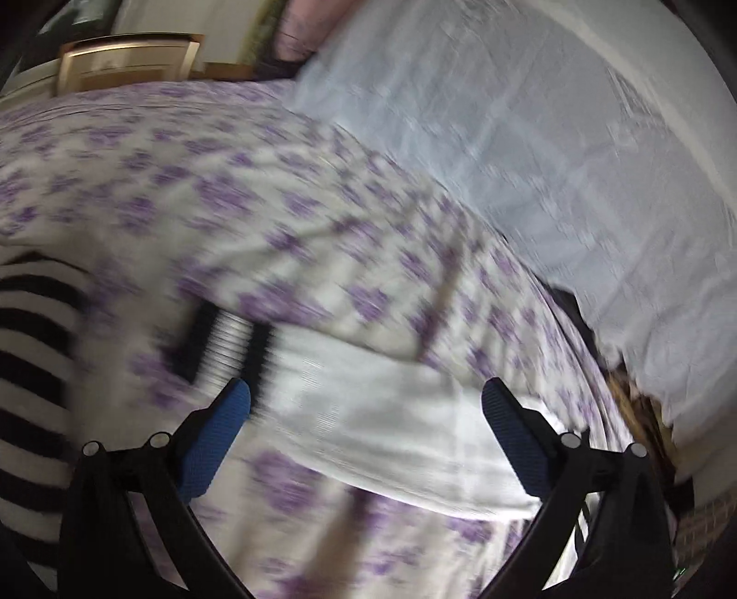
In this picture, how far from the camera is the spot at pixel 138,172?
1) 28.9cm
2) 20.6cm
2
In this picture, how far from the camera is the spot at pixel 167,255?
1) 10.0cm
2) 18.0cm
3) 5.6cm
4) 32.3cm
2
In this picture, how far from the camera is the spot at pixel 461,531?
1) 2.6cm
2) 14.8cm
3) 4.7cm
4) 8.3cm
2
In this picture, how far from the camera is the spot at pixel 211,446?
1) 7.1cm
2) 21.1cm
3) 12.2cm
1
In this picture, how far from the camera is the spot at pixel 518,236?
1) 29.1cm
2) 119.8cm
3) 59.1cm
3
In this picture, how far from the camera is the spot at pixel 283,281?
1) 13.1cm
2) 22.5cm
2
